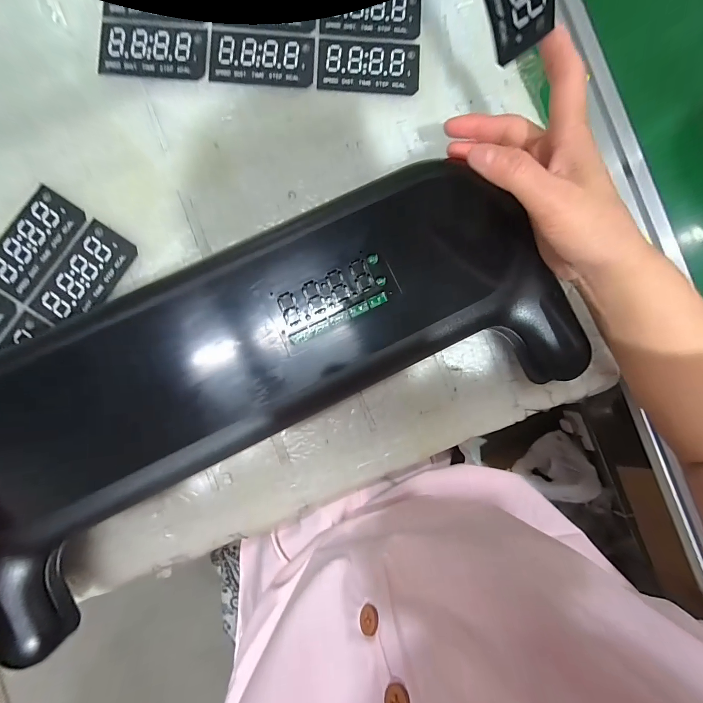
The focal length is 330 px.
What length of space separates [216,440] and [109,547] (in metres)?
0.155

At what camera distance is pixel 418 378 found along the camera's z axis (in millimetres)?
291

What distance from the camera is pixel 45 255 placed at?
0.282 meters

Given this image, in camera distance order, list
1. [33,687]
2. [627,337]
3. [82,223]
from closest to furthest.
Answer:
[627,337] < [82,223] < [33,687]

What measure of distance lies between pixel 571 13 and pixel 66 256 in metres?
0.515

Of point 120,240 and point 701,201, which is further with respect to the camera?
point 701,201

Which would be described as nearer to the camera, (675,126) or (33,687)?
(675,126)

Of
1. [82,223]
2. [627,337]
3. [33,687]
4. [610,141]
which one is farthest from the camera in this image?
[33,687]

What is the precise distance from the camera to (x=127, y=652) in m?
1.169

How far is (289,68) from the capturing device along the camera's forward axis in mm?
299

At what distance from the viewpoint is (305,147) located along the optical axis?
29.5 cm

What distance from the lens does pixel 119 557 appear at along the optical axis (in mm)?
280

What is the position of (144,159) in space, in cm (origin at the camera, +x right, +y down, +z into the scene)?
(-18.1, -16.8, 29.1)

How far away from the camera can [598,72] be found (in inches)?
12.62

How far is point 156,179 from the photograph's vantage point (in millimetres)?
291

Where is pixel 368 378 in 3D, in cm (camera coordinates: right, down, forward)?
(1.3, 2.1, 25.4)

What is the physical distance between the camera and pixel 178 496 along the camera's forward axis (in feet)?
0.899

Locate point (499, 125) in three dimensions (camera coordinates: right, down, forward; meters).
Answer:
(0.105, -0.160, 0.235)

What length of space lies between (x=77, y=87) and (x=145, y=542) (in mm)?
397

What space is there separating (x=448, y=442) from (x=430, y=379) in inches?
2.21

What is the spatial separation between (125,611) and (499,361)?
1598mm

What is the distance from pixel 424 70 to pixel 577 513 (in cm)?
120.8

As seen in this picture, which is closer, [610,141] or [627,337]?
[627,337]
